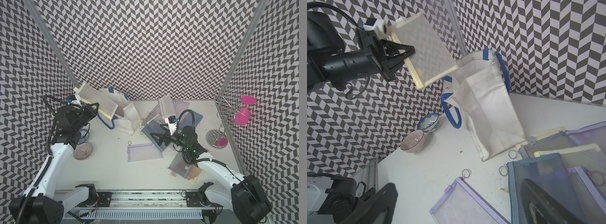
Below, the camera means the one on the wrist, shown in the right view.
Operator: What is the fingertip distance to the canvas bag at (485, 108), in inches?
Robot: 10.1 inches
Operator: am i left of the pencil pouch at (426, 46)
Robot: Nope
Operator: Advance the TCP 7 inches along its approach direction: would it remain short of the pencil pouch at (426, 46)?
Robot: Yep
